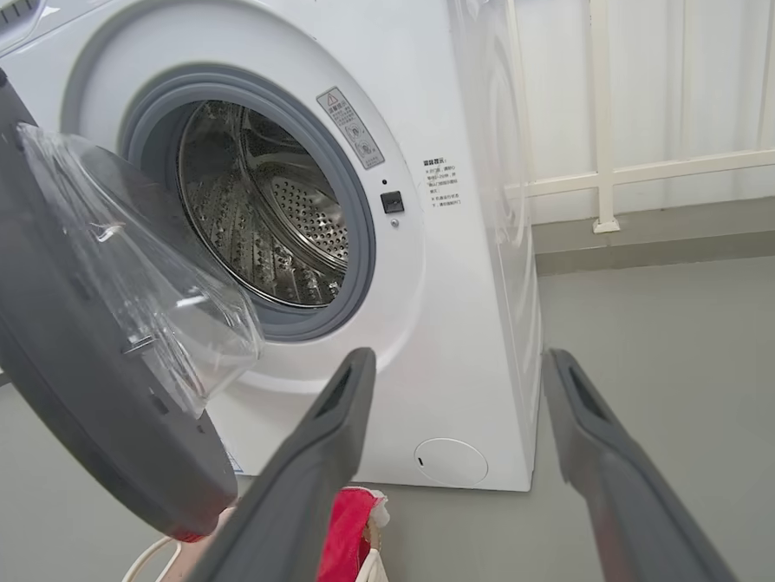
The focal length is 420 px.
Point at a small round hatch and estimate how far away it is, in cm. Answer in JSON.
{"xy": [450, 461], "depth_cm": 56.6}
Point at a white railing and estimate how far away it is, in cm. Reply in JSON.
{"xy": [671, 163], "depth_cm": 107.2}
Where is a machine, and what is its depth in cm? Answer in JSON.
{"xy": [454, 240], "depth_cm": 41.3}
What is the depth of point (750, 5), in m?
0.92
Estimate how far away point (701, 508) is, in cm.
49.9
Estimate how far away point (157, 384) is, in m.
0.26
